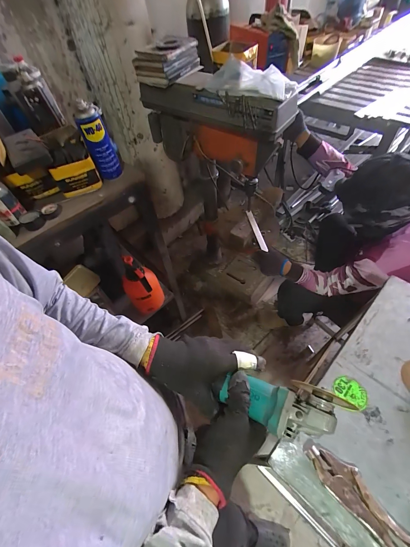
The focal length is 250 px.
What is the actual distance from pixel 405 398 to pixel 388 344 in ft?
0.366

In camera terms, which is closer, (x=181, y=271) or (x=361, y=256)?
(x=361, y=256)

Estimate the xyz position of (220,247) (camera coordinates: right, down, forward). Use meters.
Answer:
(0.110, -0.183, 1.775)

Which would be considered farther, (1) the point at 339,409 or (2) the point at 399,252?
(2) the point at 399,252

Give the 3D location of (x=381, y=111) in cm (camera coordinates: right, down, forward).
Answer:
(86.9, -79.6, 124.6)

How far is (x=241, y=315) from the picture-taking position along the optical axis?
1630 mm

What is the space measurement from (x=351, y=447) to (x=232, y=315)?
3.909 ft

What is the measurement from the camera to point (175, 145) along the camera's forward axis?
46.57 inches

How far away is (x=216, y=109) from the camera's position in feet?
2.912

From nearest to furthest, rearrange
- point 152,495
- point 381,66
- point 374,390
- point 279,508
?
point 152,495, point 374,390, point 279,508, point 381,66

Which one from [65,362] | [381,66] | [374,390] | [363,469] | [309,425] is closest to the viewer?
[65,362]

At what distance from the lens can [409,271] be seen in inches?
32.00

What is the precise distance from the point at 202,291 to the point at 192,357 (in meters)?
1.359

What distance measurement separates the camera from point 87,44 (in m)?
1.178

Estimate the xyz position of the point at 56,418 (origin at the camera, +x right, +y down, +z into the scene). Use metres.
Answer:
(-0.131, 0.128, 0.223)

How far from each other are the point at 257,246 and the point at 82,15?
1272 millimetres

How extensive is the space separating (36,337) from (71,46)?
1573 millimetres

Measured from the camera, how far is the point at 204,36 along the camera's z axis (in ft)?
4.219

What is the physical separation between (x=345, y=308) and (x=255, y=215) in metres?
0.604

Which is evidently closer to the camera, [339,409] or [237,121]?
[339,409]

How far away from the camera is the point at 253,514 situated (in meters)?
1.062

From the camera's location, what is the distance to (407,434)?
47.5 centimetres

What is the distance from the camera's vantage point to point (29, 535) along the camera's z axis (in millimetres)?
173
